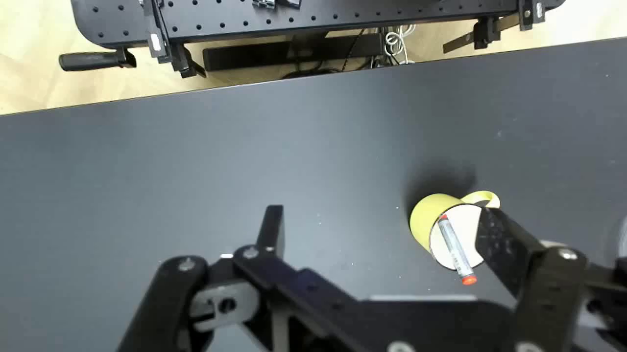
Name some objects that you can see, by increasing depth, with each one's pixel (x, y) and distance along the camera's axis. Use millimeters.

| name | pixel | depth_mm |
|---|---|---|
| red marker pen | [461, 263] | 479 |
| yellow mug | [463, 213] | 515 |

